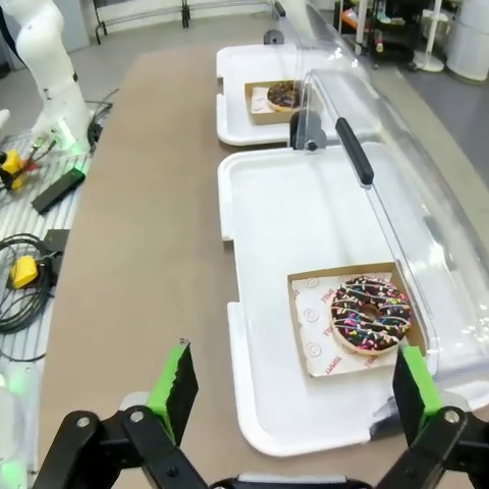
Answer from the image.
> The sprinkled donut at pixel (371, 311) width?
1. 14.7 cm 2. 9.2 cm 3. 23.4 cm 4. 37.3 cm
2. 9.2 cm
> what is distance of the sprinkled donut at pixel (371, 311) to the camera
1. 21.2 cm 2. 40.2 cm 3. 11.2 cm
2. 40.2 cm
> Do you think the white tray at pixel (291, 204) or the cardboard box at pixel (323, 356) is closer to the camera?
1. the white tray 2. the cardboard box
2. the cardboard box
